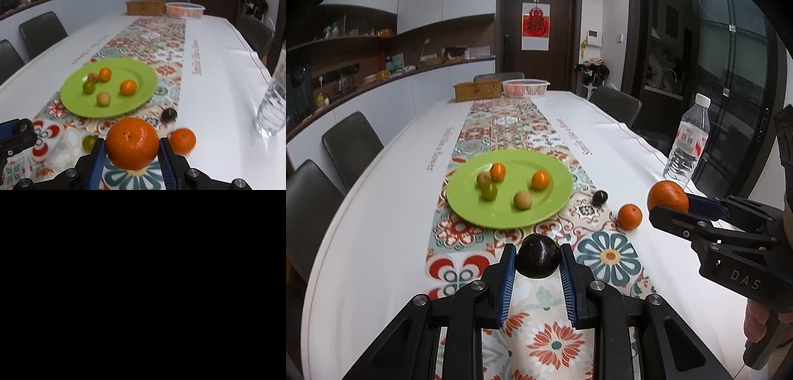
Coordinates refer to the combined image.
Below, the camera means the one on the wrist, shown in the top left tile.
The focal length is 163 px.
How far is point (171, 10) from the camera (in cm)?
88.4
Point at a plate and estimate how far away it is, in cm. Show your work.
Position in the image: (143, 75)
Edges: (59, 94), (158, 82)
Apparent size = √((158 - 59)² + (94 - 82)²) = 100 px
True size ≈ 21.5 cm
Distance from the camera = focal length × true size / apparent size = 163 × 21.5 / 100 = 35.0 cm
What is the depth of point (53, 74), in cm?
45.4
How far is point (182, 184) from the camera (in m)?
0.069
